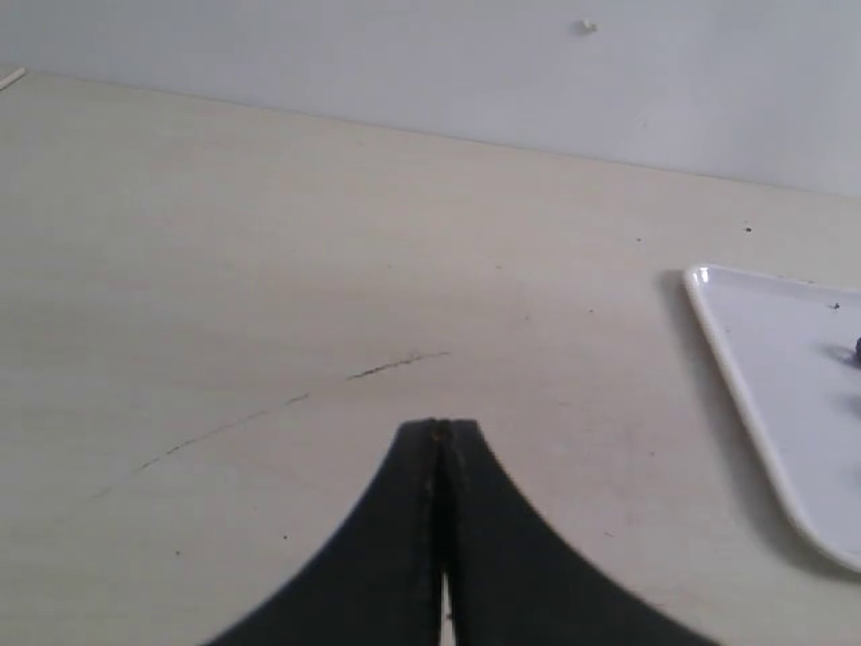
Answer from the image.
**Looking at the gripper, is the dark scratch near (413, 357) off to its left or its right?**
Left, I think.

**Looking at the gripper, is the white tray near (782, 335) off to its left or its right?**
Right, I think.

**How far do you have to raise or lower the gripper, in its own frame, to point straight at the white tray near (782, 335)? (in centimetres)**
Move 12.3 centimetres down.

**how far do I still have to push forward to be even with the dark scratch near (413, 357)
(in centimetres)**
25.4 centimetres or so.

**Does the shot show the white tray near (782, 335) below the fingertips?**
No.

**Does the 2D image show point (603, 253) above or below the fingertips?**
In the 2D image, point (603, 253) is above the fingertips.

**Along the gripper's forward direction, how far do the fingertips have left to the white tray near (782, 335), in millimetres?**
Around 333 millimetres to go.

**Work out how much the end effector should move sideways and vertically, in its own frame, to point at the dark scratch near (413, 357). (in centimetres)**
Shift 1.1 centimetres left and 10.2 centimetres down.

